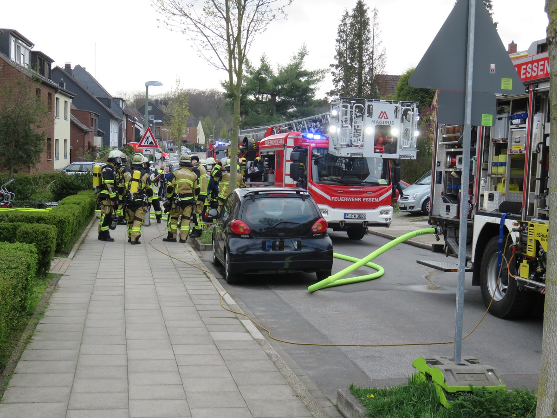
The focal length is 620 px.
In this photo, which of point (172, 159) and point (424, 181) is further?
point (172, 159)

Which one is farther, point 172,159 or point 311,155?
point 172,159

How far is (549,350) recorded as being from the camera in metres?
3.05

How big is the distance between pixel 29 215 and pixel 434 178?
6.35 metres

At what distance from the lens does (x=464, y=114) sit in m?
4.25

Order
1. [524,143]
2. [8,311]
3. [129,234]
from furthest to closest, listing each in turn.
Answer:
[129,234] → [524,143] → [8,311]

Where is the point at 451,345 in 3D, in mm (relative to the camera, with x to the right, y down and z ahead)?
(1796, 1420, 6398)

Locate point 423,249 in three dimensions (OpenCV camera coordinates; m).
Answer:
(3.47, 0.96, 14.78)

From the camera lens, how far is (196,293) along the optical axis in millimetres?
8406

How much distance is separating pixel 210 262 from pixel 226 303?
13.7 feet

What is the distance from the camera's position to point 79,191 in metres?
19.3

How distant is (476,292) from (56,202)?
1376 cm

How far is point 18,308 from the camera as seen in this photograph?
562 centimetres

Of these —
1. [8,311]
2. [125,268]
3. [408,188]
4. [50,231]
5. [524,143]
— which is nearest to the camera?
[8,311]

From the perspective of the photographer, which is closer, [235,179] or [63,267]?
[63,267]

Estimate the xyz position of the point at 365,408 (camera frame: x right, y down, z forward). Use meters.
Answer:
(0.57, 1.32, 4.08)

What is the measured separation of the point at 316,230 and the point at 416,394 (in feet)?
18.5

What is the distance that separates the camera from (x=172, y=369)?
505cm

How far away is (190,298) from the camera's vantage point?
8062mm

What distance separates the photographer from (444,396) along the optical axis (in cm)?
394

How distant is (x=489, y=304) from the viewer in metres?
7.43

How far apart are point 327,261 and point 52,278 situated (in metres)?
4.07

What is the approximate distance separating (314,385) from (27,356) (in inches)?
95.4
